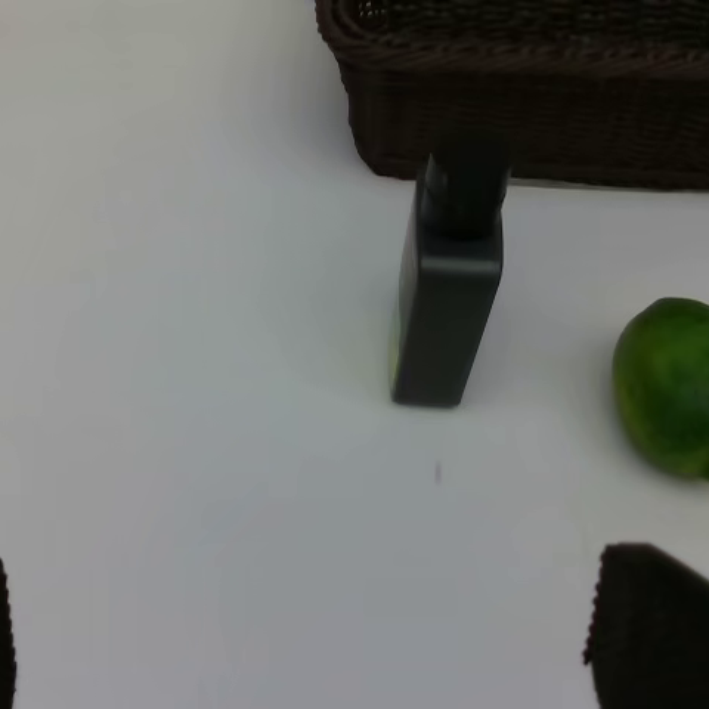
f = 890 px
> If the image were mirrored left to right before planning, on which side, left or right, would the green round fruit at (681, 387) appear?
left
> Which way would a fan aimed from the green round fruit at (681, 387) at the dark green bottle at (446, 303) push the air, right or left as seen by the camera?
left
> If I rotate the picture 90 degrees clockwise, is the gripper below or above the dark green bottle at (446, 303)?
above
